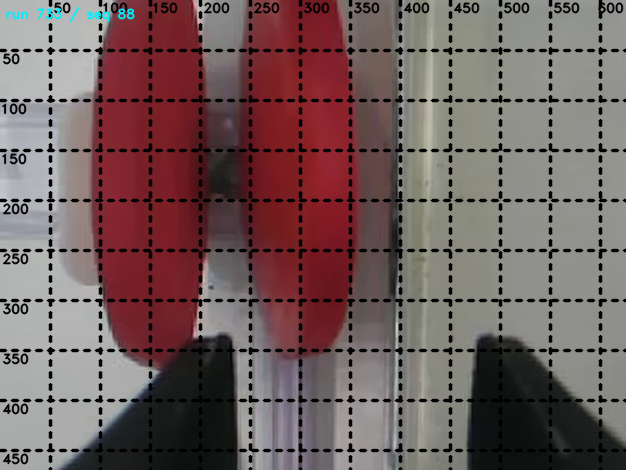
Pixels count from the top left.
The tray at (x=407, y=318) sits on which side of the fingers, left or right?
Right.
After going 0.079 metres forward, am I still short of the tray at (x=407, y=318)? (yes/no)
Yes.
